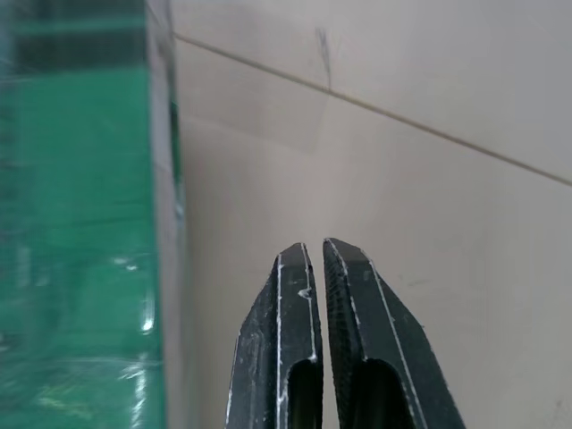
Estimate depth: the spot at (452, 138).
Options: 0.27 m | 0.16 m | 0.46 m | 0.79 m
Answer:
0.16 m
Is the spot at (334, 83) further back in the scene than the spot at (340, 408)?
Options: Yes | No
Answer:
Yes
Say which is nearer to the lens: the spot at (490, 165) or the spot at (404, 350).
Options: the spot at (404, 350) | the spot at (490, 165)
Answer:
the spot at (404, 350)
